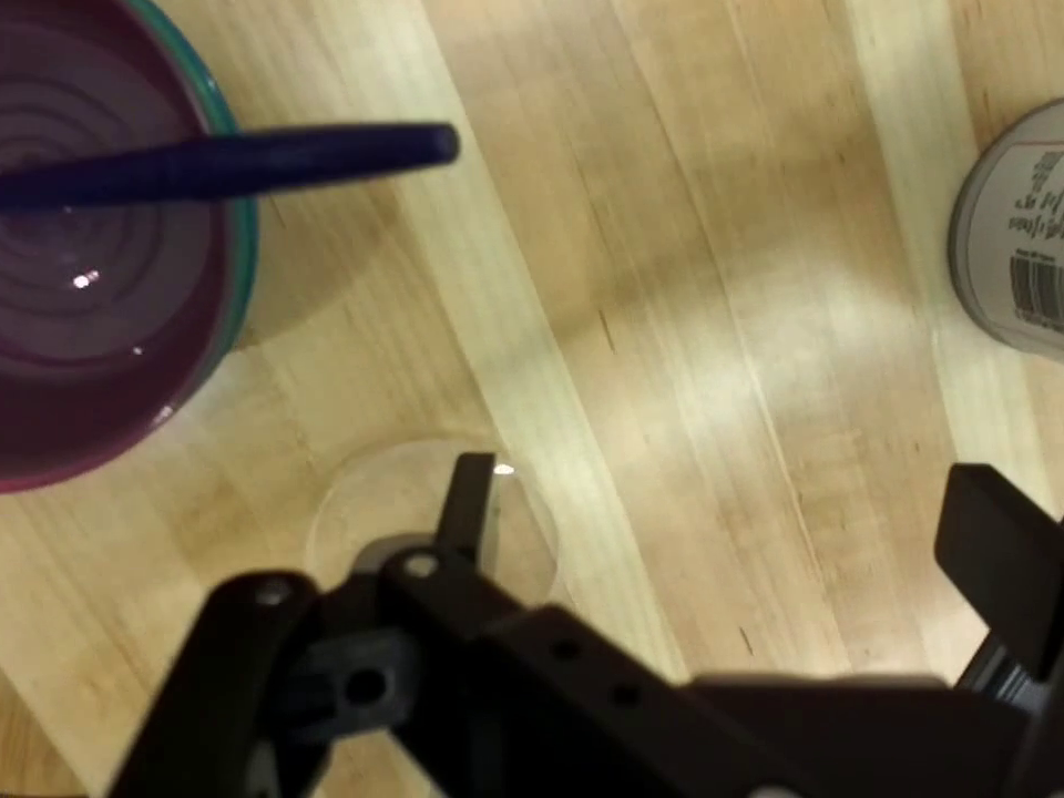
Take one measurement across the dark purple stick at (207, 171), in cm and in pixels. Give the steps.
True span ≈ 1.1 cm
Edges: (203, 139), (212, 200)
Apparent span = √((212 − 203)² + (200 − 139)²) = 62 px
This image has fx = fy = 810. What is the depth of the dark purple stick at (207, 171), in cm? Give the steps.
Depth = focal length × true span ÷ apparent span = 810 × 1.1 ÷ 62 = 14.4 cm
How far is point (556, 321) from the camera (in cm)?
24.1
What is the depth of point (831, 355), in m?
0.25
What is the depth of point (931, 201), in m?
0.24
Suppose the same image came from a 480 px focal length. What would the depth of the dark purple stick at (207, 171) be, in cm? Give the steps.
Depth = focal length × true span ÷ apparent span = 480 × 1.1 ÷ 62 = 8.5 cm
